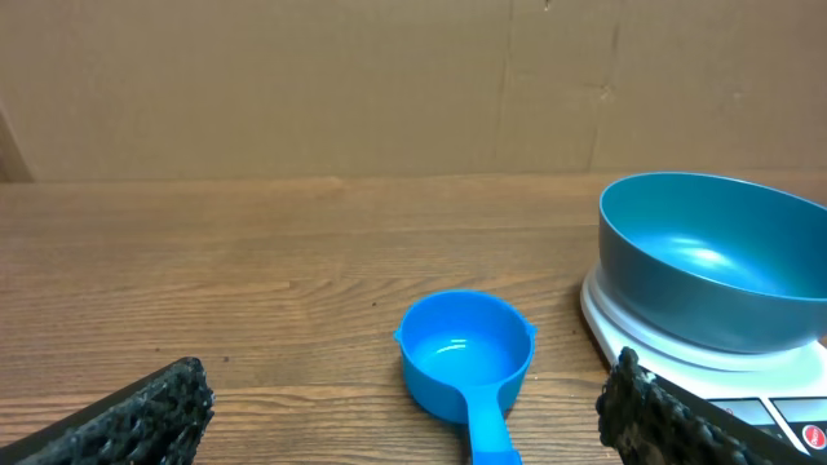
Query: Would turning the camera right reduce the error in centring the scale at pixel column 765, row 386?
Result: Yes.
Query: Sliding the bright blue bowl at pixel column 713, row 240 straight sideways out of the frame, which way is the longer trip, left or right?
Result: Left.
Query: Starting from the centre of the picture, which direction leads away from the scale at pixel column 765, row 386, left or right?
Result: Left.
